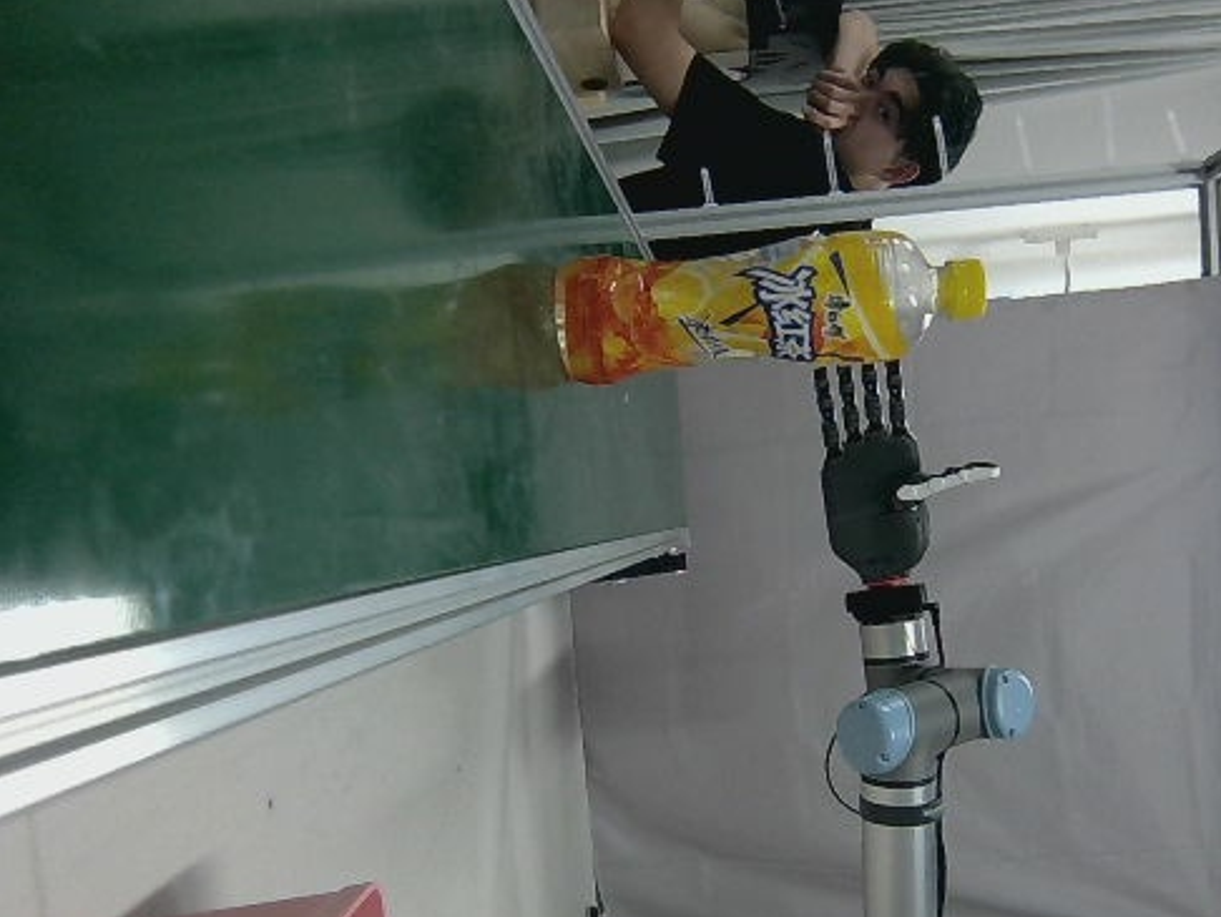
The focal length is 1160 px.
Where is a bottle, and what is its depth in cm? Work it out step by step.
Position in the image: (845, 297)
Edges: (767, 248), (776, 358)
Apparent size = √((776 - 767)² + (358 - 248)²) = 110 px
True size ≈ 5.7 cm
Distance = focal length · true size / apparent size = 1160 · 5.7 / 110 = 60.1 cm
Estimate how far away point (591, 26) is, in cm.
167.0
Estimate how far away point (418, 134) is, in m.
0.356
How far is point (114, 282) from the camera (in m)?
0.182
